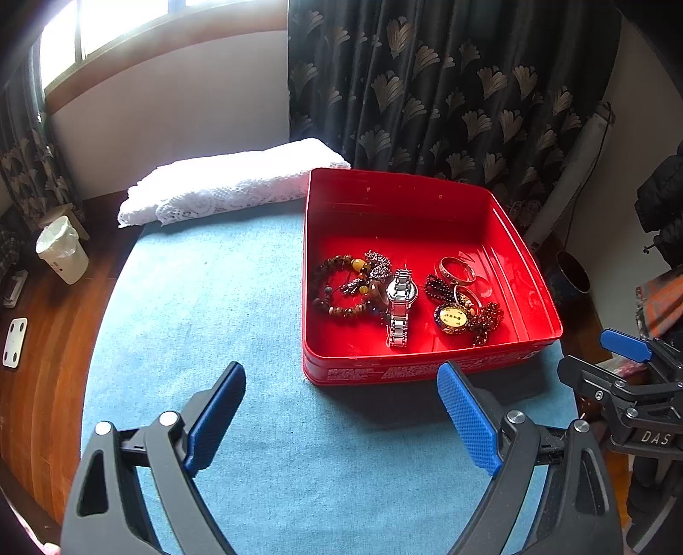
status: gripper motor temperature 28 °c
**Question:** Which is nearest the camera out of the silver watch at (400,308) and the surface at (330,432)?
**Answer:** The surface at (330,432).

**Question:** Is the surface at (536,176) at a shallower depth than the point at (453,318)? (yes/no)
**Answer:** No.

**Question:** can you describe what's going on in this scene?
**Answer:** an open box holding a watch, beaded bracelets and other jewellery sits on a cloth-covered table. gripper jaws with blue pads reach in from the bottom of the view, and there's a rolled-up lacy cloth at the back of the table. behind it are patterned curtains, a window and a wooden floor.

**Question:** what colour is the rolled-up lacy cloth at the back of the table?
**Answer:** it's white.

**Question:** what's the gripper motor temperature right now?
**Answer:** the gripper motor is at 28 °c.

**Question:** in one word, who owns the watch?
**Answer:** unknown, a photo can't tell me that.

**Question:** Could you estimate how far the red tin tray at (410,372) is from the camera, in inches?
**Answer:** 7.5 inches.

